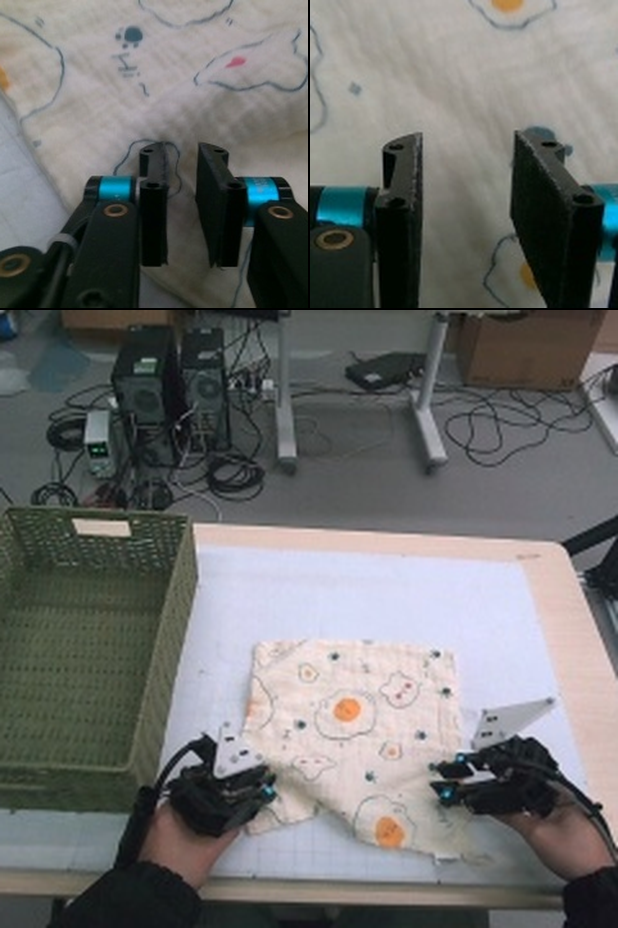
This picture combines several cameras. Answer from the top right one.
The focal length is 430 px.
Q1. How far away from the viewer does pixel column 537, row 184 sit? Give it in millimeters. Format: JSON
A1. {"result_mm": 86}

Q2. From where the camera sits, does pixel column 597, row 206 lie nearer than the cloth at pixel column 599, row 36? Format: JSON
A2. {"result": true}

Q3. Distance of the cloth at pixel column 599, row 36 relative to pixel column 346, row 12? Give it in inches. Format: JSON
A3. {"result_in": 3.3}

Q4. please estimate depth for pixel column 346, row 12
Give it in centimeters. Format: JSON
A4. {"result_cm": 14.6}

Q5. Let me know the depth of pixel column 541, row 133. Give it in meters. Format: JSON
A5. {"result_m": 0.129}

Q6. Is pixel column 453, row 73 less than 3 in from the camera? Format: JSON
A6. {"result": false}

